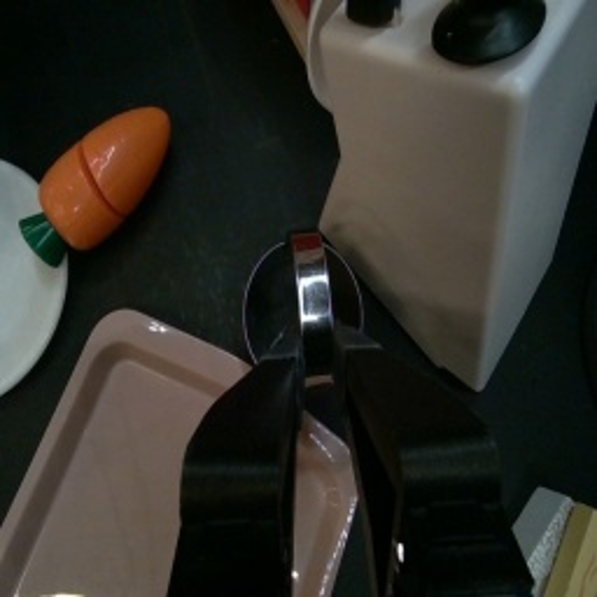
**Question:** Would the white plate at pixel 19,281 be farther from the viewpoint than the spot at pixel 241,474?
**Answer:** Yes

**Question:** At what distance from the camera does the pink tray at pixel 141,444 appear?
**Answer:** 0.199 m from the camera.

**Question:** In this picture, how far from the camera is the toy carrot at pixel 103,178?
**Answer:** Roughly 0.196 m.

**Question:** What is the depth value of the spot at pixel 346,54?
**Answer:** Roughly 0.117 m.

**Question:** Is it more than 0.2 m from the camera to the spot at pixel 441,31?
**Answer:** No

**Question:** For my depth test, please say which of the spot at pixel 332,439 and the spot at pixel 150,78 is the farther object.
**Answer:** The more distant is the spot at pixel 150,78.

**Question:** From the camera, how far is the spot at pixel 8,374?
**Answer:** Looks like 0.194 m.

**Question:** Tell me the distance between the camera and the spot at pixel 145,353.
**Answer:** 0.198 m, roughly.

